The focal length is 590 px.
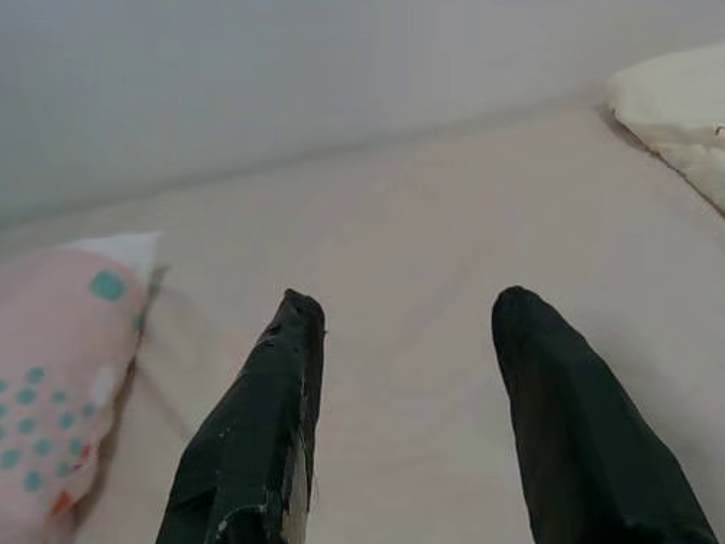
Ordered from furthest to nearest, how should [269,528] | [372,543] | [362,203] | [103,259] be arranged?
[362,203]
[103,259]
[372,543]
[269,528]

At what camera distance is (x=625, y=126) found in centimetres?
80.7

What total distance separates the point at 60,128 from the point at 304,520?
92.7cm

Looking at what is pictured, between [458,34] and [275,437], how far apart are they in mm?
876

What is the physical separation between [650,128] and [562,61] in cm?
19.4

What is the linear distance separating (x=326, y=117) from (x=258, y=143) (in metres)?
0.113

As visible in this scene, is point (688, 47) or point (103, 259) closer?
point (103, 259)

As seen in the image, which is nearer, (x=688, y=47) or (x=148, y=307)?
(x=148, y=307)

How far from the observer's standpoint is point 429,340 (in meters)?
0.597

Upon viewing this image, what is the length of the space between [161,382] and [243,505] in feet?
1.969

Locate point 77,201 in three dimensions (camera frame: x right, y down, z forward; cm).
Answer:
(-45.5, -11.2, 92.8)

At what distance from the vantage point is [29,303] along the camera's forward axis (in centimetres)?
55.2

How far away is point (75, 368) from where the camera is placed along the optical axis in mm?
526

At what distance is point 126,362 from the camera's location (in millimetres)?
608

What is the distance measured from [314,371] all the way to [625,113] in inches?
32.94

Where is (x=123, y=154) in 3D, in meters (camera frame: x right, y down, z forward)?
(-0.366, -0.180, 0.892)

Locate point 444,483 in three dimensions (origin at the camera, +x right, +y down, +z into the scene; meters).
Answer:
(0.066, 0.171, 0.481)

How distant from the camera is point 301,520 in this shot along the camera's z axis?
7.6 centimetres

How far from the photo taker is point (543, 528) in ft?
0.259

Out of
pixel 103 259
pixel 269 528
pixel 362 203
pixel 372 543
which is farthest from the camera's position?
pixel 362 203

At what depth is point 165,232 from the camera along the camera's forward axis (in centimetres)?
82.9

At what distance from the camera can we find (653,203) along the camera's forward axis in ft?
2.303
